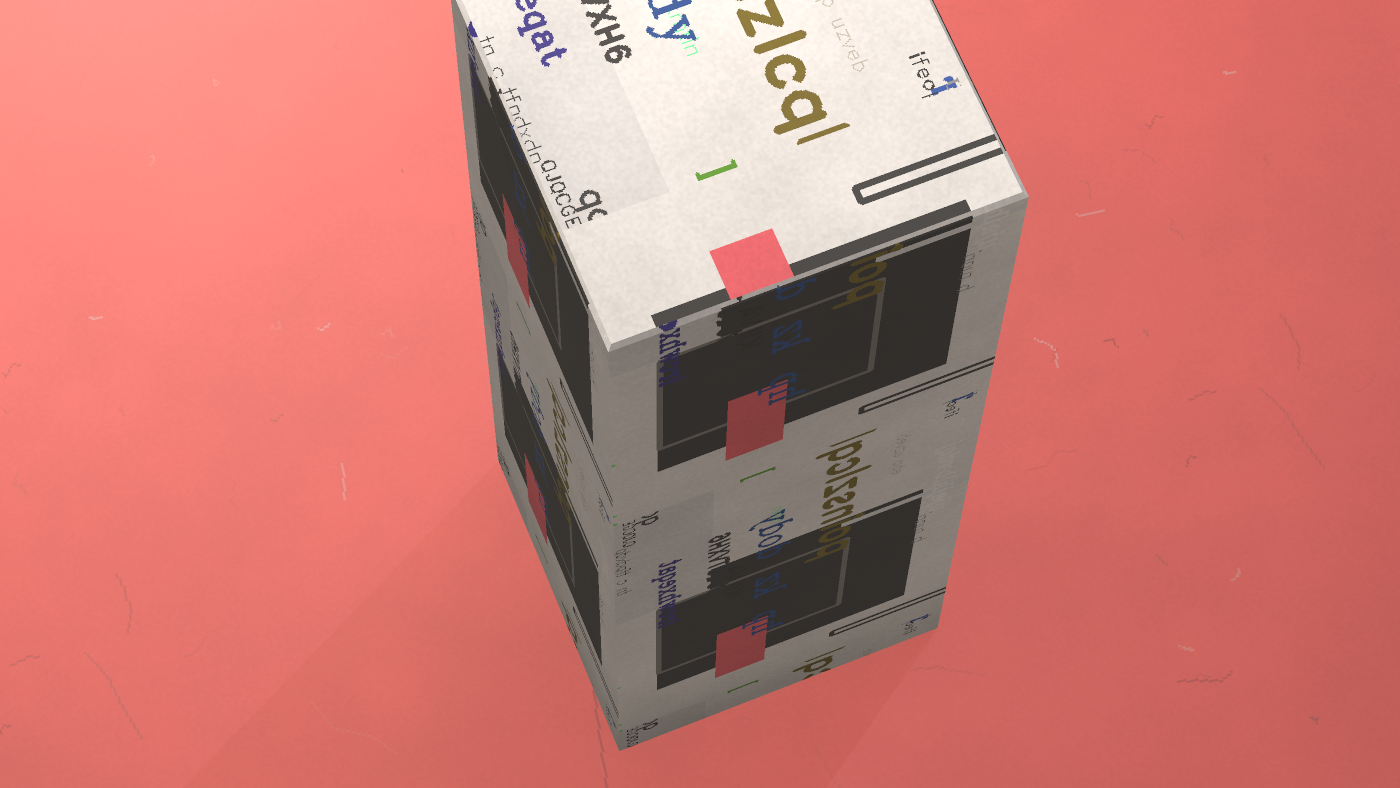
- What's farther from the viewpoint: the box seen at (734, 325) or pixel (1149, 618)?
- Pixel (1149, 618).
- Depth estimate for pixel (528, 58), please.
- Around 58.9 cm.
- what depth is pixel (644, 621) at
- Around 69.2 cm.
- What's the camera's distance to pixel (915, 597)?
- Around 74.4 cm.
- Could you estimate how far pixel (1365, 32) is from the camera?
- Around 82.3 cm.
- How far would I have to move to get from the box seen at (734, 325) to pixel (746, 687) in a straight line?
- Around 18.5 cm.
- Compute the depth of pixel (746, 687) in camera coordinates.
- Around 75.4 cm.
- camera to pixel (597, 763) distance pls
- Around 75.8 cm.
